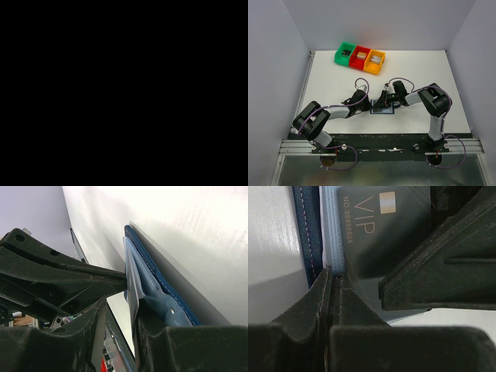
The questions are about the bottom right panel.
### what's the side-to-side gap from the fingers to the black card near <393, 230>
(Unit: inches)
My estimate is 1.2 in right.

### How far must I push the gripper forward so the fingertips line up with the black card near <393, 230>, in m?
Approx. 0.016 m.

